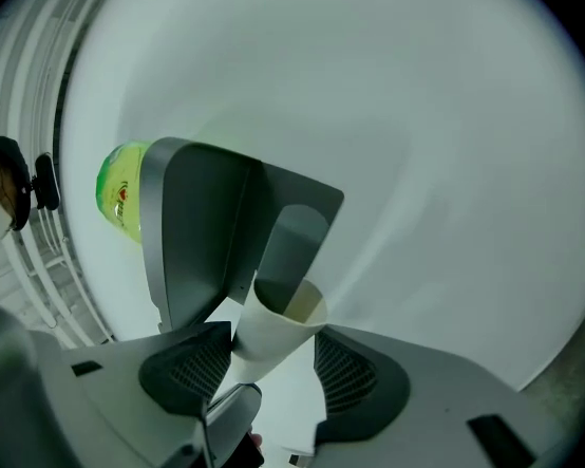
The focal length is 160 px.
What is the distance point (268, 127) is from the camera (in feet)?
0.39

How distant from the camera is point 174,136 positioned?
133 millimetres

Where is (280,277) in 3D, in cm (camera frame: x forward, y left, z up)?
(6.2, 0.5, -1.7)

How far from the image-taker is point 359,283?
144 mm

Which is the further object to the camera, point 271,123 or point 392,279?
point 392,279

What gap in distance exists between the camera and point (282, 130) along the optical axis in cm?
11.7

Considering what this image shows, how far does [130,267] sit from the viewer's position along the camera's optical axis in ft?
0.81

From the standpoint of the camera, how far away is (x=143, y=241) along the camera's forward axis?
64 mm

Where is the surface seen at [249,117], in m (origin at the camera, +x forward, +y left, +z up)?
(0.117, 0.034, 0.099)

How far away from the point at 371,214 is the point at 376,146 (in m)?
0.05

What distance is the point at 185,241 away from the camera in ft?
0.27

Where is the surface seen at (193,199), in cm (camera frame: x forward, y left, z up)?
(7.7, 5.4, 2.0)

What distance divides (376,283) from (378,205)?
0.07 m

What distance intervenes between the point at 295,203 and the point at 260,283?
86 mm

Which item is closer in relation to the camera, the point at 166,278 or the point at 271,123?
the point at 166,278

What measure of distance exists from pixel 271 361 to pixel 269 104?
18.5cm

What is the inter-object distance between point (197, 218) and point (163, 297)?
55 millimetres

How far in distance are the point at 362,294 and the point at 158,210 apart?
6.78 inches

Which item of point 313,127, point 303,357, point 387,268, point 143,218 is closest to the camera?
point 143,218

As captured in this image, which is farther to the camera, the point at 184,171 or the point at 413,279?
the point at 413,279

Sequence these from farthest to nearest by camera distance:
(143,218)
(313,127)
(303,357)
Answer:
(303,357)
(313,127)
(143,218)

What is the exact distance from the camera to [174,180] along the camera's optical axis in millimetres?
59

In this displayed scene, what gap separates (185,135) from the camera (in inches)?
5.18
